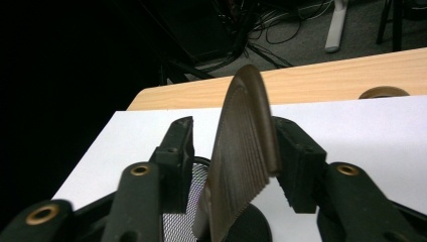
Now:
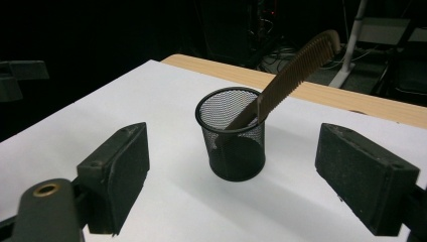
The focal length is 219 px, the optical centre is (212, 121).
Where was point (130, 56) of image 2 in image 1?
[117, 98]
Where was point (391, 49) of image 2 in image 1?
out of view
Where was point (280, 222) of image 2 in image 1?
out of view
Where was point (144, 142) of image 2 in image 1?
on the gripper
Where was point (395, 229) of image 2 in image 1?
on the gripper
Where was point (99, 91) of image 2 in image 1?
[71, 176]
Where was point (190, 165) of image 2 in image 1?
out of view
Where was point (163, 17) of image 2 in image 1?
[131, 44]
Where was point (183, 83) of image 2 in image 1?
[152, 131]
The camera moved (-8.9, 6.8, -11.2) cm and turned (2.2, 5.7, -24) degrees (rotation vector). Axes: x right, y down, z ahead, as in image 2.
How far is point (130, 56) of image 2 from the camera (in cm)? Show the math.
In image 1: (117, 98)
Lens distortion: small
Without the rotation = (117, 98) rotated by (-2.2, -5.7, 24) degrees = (108, 63)
Disparity in x = 108 - 130 = -22 px
Pixels from centre = 108 - 212 = -104 px
Depth = (focal length * move right - pixels from centre * move ahead) / disparity = (219 * (-8.9) - (-104) * (-11.2)) / (-22) = (-1949.1 - 1164.8) / (-22) = -3113.9 / (-22) = 141.5 cm
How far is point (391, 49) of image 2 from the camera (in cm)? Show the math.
In image 1: out of view, so can't triangulate
Depth ≈ 158.5 cm
